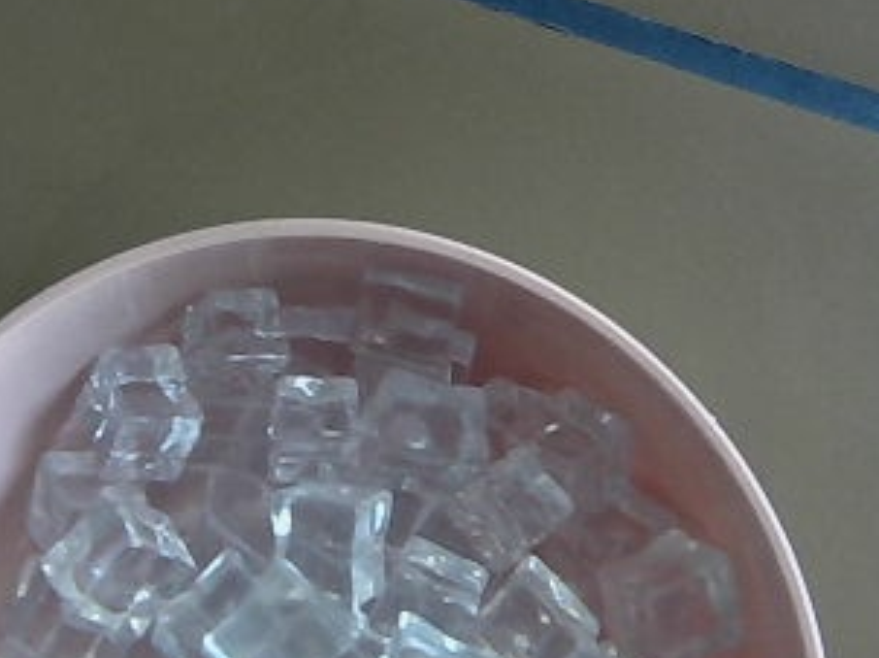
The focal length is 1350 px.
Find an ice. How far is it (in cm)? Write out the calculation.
Location: (670, 595)
Edges: (613, 636), (731, 574)
Apparent size = sqrt((731 - 613)**2 + (636 - 574)**2) = 133 px
Actual size ~ 3.1 cm
Depth = focal length * actual size / apparent size = 1350 * 3.1 / 133 = 31.5 cm
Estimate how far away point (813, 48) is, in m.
0.358
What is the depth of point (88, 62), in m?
0.367
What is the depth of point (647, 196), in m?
0.360
